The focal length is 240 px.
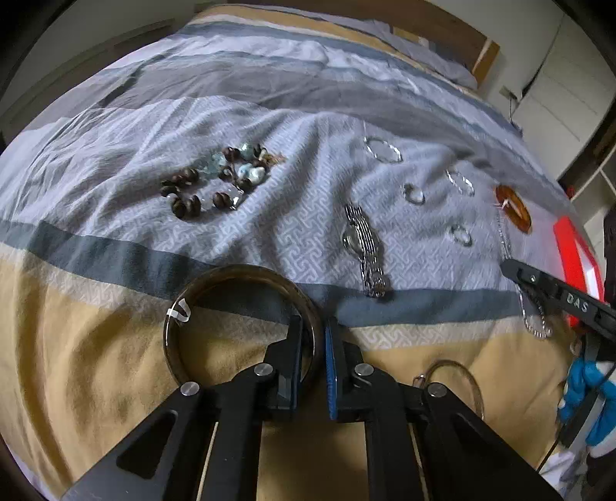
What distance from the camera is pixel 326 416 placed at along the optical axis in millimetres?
88

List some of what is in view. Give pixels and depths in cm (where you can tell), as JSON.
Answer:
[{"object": "dark brown bangle", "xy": [214, 281]}, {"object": "silver watch", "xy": [364, 246], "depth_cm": 13.8}, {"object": "beaded bracelet", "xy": [216, 180]}, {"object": "thin hoop bangle", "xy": [454, 370]}]

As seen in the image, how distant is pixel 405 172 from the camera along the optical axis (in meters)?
0.183

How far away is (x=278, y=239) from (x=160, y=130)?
156 mm

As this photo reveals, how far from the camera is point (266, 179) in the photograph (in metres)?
0.143

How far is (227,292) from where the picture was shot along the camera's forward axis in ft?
0.347

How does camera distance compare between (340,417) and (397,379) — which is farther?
(397,379)

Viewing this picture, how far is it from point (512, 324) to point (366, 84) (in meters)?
0.385

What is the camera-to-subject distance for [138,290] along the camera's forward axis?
0.299 ft

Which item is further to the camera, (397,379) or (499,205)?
(499,205)

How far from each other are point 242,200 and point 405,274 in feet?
0.351

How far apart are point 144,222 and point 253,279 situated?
0.240 feet

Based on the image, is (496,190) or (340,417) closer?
(340,417)

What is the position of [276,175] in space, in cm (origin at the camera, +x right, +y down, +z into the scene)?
(-2.4, -5.6, 14.5)

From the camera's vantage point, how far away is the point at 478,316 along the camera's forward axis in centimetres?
13.1

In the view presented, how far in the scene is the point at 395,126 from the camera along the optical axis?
23.2 centimetres

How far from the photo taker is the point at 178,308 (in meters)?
0.093

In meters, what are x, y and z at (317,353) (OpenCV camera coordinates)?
(0.002, 0.040, 0.099)
